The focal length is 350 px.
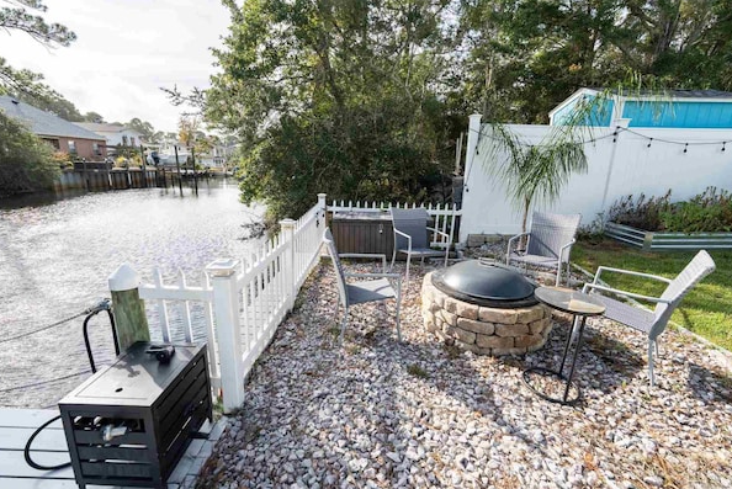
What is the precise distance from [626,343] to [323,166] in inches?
270

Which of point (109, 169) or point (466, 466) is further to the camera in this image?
point (109, 169)

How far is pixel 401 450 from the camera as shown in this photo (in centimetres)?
199

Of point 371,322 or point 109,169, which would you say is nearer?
point 371,322

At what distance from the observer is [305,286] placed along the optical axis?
4539 mm

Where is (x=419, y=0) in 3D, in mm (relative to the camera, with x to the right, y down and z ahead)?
(1358, -6230, 8777)

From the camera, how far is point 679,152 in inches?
253

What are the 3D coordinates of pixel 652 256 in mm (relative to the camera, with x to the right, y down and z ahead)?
(4599, 193, 5692)

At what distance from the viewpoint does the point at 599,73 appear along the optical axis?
11.0 meters

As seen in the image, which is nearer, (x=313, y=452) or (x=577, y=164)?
(x=313, y=452)

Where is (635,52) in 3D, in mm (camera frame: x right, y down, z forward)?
(8796, -6301, 11490)

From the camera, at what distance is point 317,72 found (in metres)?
8.86

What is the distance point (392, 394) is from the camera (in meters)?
2.45

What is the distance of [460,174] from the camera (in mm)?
8364

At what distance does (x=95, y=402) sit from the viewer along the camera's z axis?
58.5 inches

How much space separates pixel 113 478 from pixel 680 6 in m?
15.1

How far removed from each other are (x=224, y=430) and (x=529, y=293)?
2559 millimetres

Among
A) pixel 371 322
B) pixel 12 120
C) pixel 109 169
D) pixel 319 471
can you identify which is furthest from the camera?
pixel 109 169

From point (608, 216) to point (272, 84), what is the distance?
7964 millimetres

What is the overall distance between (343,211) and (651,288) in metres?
4.37

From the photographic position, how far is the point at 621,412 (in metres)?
2.37

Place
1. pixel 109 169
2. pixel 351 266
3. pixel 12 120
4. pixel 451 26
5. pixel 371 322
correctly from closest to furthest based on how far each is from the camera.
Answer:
pixel 371 322
pixel 351 266
pixel 451 26
pixel 12 120
pixel 109 169

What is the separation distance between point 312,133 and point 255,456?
25.3 ft
